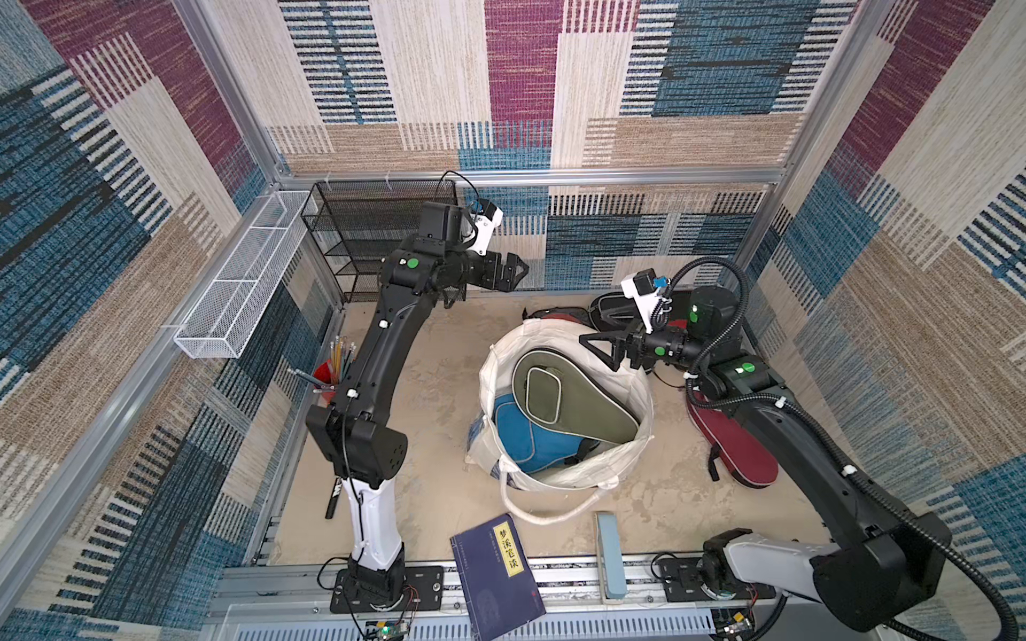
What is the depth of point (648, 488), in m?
0.862
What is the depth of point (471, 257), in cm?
67.6
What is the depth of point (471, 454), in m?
0.849
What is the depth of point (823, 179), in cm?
86.8
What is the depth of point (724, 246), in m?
1.158
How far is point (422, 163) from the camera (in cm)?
94.7
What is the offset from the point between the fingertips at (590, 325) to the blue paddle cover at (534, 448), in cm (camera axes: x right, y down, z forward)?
-9.0, 26.3, 17.6
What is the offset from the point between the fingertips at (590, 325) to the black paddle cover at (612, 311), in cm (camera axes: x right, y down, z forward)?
4.2, -2.5, 1.8
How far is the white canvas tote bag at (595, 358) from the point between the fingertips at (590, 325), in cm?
7.2
